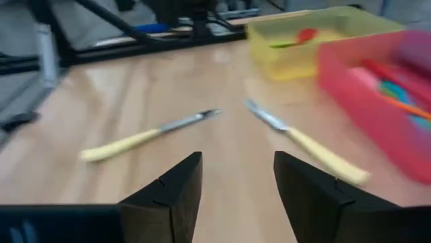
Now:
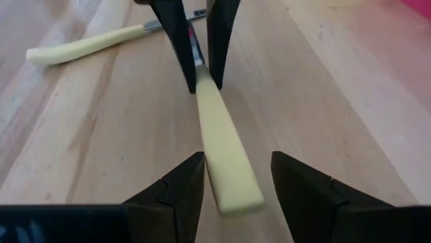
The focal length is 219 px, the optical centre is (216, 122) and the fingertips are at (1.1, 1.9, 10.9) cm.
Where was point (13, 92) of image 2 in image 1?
[71, 183]
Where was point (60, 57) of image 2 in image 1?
[104, 154]
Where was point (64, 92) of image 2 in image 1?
[106, 180]
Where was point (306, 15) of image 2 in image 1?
[266, 111]
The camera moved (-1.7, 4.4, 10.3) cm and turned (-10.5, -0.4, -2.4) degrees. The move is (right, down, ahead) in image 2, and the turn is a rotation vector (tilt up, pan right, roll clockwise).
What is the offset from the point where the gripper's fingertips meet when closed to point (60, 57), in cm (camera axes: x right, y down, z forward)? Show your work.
Match in image 1: (104, 154)
Lens distortion: small
Corrected for the turn = (104, 154) rotated by (10.5, 0.4, 2.4) degrees = (106, 109)
Shift in y = 109 - 57 = 52 px
Pixels from centre = 109 - 122 = -13 px
Depth = (focal length · move down - pixels from centre · move ahead) / shift = (219 · 4.4 - (-13) · 10.3) / 52 = (963.6 - (-133.9)) / 52 = 1097.5 / 52 = 21.1 cm
Right of the camera ≈ -15.3 cm
Down from the camera ≈ -6.5 cm
From the fingertips = (right, down, depth) - fingertips = (-15.3, -6.5, 21.1) - (1.1, 1.9, 10.9) = (-16.4, -8.4, 10.2) cm
Between the fingers? no
